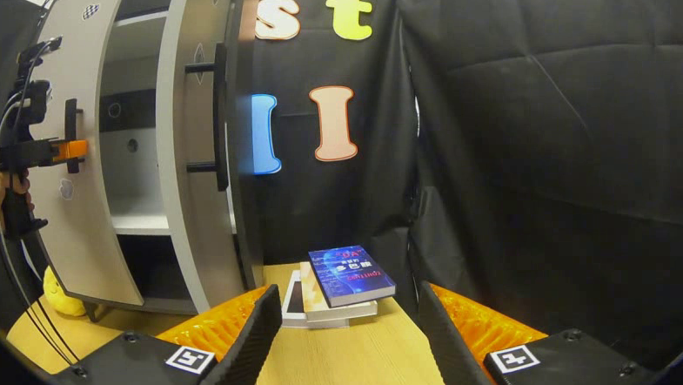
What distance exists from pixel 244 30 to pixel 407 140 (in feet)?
2.457

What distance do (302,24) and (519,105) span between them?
86.4 centimetres

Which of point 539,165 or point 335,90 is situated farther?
point 335,90

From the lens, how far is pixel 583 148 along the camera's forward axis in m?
0.403

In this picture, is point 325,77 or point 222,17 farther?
point 325,77

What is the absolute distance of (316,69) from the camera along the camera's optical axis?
37.65 inches

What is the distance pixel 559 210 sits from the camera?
0.487 metres

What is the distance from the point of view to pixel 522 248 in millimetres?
600

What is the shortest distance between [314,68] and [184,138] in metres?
0.882

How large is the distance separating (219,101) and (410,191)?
3.075 ft

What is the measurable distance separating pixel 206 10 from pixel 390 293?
685mm

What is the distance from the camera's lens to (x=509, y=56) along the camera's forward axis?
0.519 meters

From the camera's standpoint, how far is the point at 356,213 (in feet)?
3.669

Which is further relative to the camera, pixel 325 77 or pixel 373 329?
pixel 325 77

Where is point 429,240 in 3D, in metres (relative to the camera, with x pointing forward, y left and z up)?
(0.992, -0.323, -0.207)

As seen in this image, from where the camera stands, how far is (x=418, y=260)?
3.414 feet

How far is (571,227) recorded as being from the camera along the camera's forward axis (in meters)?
0.458

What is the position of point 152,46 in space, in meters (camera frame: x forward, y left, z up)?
(0.475, 0.469, 0.387)

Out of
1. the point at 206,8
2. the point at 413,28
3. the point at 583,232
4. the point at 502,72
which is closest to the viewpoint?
the point at 206,8

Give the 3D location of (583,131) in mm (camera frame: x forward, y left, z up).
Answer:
(393, -486, 125)

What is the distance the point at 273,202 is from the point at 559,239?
0.908 meters

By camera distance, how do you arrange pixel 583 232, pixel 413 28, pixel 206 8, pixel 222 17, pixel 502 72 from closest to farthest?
pixel 206 8 < pixel 222 17 < pixel 583 232 < pixel 502 72 < pixel 413 28

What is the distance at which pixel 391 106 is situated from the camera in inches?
40.33
